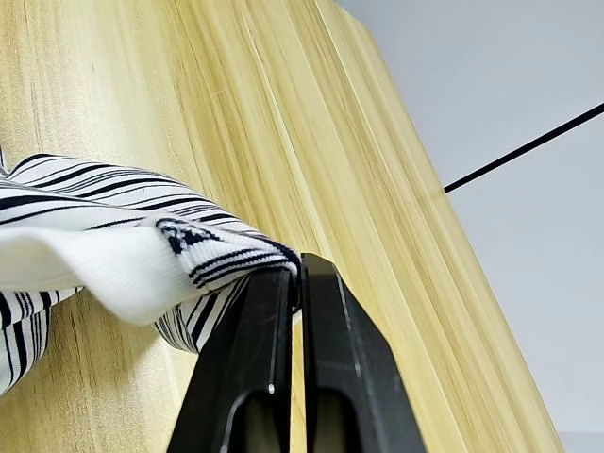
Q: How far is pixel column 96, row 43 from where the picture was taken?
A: In this image, the depth of pixel column 96, row 43 is roughly 24.5 centimetres.
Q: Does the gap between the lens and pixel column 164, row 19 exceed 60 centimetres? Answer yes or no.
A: no
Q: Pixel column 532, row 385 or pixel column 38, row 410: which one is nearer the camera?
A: Of the two, pixel column 532, row 385 and pixel column 38, row 410, the one nearest the camera is pixel column 38, row 410.
